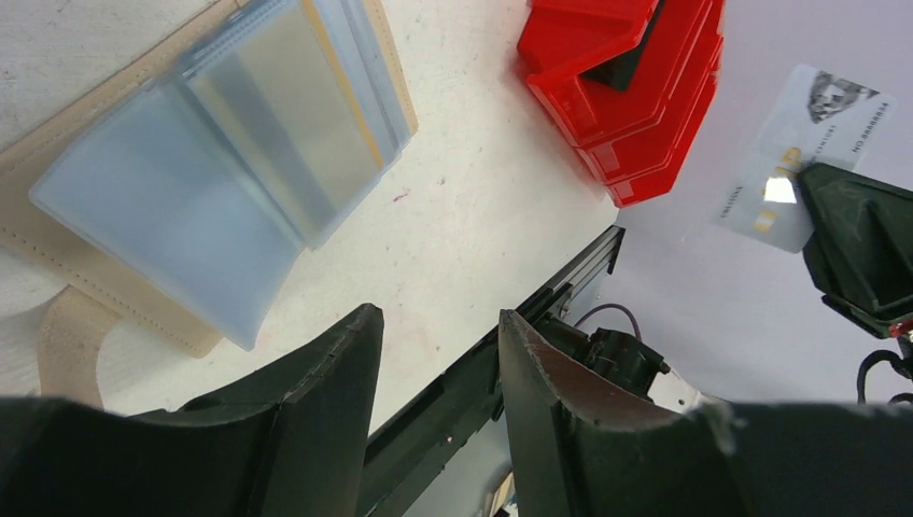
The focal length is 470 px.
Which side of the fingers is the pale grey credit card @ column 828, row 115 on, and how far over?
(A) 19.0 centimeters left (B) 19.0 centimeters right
(B)
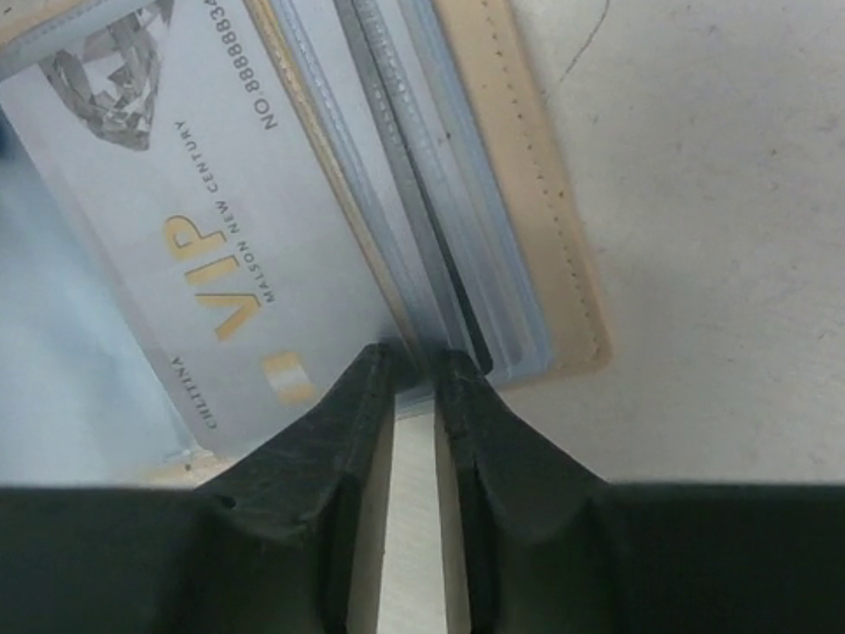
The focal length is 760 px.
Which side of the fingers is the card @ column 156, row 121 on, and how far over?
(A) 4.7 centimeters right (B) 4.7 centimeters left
(B)
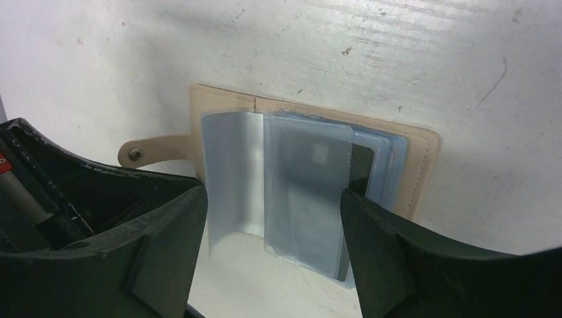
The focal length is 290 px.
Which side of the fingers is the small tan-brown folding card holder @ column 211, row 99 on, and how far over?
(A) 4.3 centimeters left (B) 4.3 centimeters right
(A)
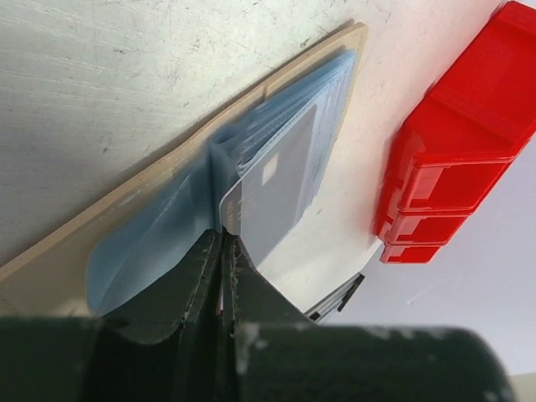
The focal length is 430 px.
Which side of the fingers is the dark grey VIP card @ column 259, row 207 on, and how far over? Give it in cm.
1.3 centimeters right
